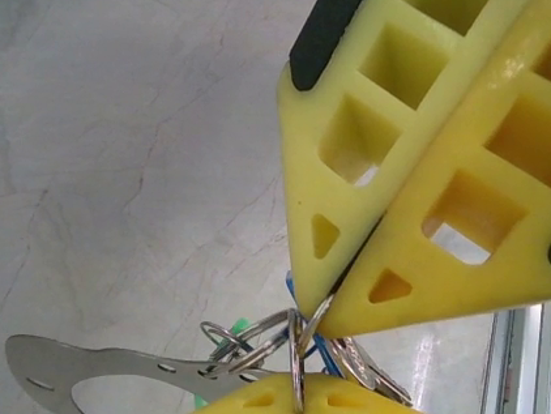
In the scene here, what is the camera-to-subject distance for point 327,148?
0.077 meters

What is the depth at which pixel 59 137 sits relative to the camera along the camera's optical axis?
1.057ft

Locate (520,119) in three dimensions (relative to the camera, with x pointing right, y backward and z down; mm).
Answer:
(31, -64, -11)

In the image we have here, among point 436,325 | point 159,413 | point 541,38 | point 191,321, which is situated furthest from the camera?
point 436,325

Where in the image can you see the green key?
(235, 329)

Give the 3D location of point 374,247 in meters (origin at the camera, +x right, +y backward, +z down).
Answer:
(0.014, -0.072, 0.006)

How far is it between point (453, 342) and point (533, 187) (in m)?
0.266

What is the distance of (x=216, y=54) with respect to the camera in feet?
1.263

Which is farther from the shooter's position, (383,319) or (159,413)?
(159,413)

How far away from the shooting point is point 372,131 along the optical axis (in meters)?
0.076

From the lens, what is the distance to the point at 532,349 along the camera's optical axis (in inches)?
12.19

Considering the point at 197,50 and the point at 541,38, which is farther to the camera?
the point at 197,50

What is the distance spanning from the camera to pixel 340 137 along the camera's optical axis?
7.8 centimetres

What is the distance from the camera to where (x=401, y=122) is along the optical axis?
0.068m

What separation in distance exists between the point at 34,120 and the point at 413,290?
314mm

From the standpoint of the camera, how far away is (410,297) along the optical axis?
0.070 m

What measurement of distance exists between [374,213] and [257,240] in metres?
0.243
